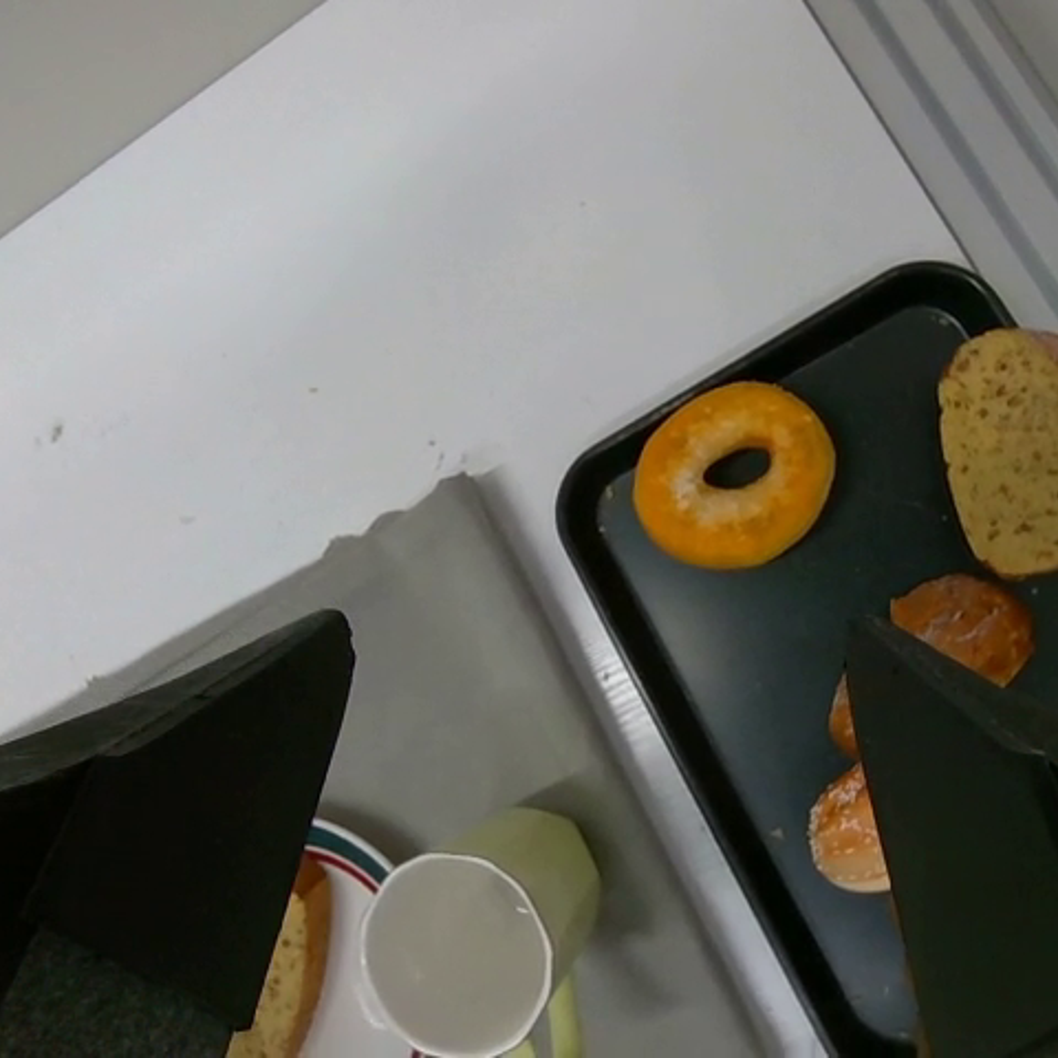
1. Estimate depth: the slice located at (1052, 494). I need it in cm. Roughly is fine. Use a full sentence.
From the lens, the slice located at (1052, 494) is about 38 cm away.
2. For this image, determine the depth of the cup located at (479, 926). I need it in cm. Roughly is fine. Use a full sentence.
The cup located at (479, 926) is at a depth of 35 cm.
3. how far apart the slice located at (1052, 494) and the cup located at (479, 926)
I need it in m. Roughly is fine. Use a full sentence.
Measured in 3D, the distance from the slice located at (1052, 494) to the cup located at (479, 926) is 0.30 m.
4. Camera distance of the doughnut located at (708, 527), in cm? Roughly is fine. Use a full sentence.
The doughnut located at (708, 527) is at a depth of 41 cm.
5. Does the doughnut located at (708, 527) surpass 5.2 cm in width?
yes
